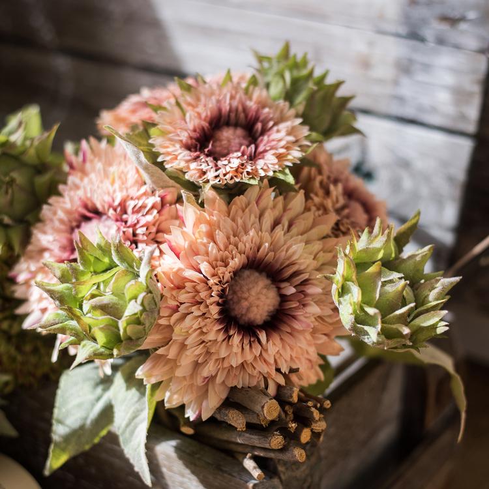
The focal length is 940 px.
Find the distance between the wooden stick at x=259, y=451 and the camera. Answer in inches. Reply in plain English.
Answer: Along the camera's viewing axis, the wooden stick at x=259, y=451 is 19.9 in out.
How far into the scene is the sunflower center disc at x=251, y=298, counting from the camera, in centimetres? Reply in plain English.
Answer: The camera sees the sunflower center disc at x=251, y=298 at a depth of 49.2 cm.
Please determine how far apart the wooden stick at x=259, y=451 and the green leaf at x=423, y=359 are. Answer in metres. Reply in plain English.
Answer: From the wooden stick at x=259, y=451 to the green leaf at x=423, y=359 it is 0.118 m.
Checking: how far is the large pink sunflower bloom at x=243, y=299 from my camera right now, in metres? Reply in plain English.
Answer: Looking through the camera, the large pink sunflower bloom at x=243, y=299 is about 0.492 m away.
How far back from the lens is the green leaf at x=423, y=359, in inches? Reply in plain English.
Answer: Along the camera's viewing axis, the green leaf at x=423, y=359 is 21.8 in out.
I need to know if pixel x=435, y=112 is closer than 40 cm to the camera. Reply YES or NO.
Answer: NO.
